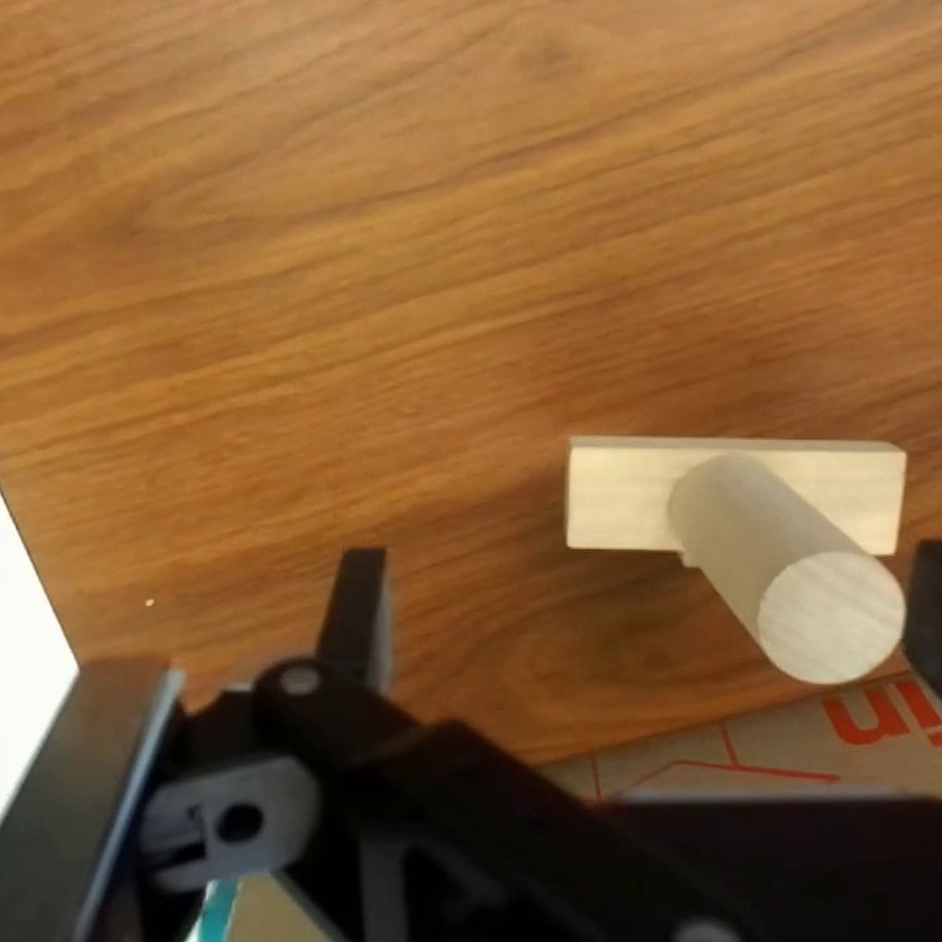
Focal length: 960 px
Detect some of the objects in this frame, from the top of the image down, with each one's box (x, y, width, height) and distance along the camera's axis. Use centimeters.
rectangular wooden block: [567, 436, 340, 119], 26.2 cm
wooden cylinder: [667, 454, 238, 230], 20.3 cm

